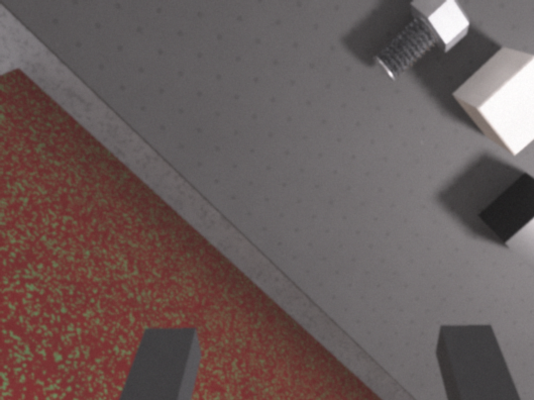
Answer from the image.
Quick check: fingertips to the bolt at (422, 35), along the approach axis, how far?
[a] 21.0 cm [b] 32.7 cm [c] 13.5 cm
a
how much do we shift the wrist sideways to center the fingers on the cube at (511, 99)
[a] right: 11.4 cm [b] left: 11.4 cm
a
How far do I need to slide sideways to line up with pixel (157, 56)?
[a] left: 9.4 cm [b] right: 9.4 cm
a
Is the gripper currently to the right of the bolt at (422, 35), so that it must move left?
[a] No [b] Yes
a
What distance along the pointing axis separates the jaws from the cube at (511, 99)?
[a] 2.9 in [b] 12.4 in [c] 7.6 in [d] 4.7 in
c
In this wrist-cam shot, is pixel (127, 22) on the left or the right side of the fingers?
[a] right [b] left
b
